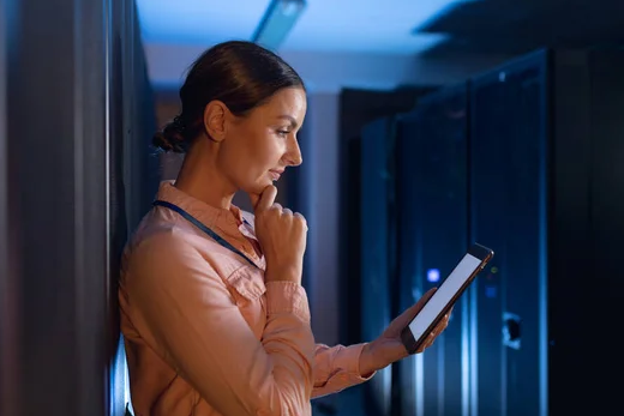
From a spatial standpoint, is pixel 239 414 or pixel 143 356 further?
pixel 143 356

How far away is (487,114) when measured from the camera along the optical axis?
242cm

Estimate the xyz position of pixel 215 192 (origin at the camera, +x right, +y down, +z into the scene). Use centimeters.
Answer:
(-18, -3, 112)

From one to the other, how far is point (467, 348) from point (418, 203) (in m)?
0.89

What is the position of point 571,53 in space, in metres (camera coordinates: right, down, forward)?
(0.84, -0.50, 1.96)

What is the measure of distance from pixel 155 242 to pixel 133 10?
2.99ft

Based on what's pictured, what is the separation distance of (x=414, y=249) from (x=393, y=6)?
1.54m

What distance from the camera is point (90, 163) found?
30.2 inches

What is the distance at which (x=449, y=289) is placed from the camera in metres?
1.18

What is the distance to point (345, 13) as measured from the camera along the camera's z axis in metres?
3.84

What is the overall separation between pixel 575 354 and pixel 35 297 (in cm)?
173

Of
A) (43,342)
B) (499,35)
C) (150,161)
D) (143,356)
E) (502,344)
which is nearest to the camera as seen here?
(43,342)

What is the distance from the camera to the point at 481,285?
2400 millimetres

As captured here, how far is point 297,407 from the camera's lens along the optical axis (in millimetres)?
875

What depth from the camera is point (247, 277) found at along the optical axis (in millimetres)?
1019

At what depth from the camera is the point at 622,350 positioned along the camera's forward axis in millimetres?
1936

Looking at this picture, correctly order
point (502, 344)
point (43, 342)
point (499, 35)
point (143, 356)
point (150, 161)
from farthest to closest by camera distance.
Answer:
1. point (499, 35)
2. point (150, 161)
3. point (502, 344)
4. point (143, 356)
5. point (43, 342)

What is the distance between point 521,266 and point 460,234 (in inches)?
21.7

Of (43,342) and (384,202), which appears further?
(384,202)

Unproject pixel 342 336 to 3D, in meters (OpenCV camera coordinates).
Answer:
(0.25, 1.05, 4.89)

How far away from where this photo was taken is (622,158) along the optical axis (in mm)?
1953

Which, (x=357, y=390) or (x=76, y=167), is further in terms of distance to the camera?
(x=357, y=390)

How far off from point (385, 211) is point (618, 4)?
192cm
